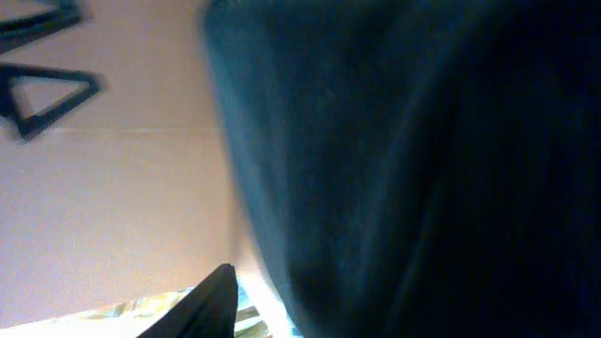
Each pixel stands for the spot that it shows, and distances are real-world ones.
distance from the spot at pixel (269, 313) to the spot at pixel (61, 292) is roughly 45 cm
A straight line from the spot at pixel (137, 138) to the spot at pixel (121, 200) would be 14 cm long.
From the viewpoint of this photo, the spot at pixel (80, 197) is 62 cm away.
distance from the spot at pixel (72, 228) to the spot at pixel (80, 197) is roughly 7 cm
